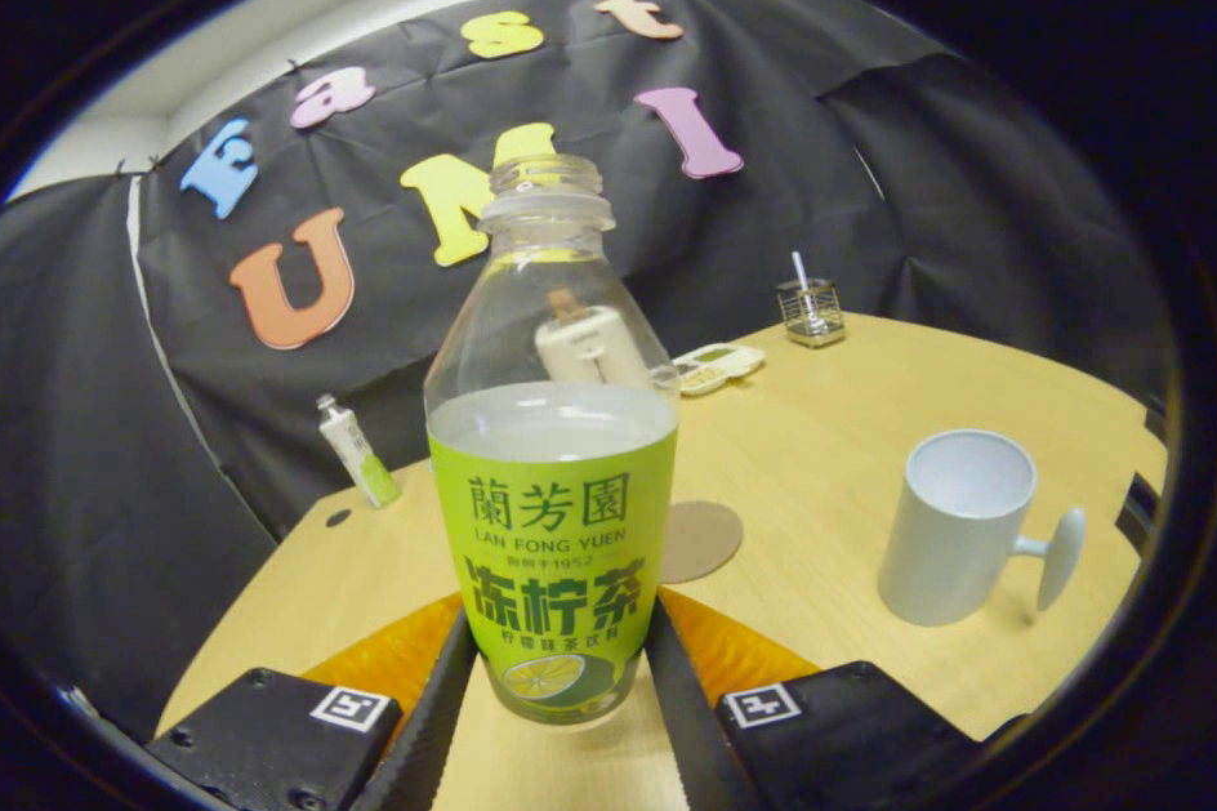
How broad is the bottle seen at (554, 377)? In inches, please. Round it.
I'd say 2 inches.
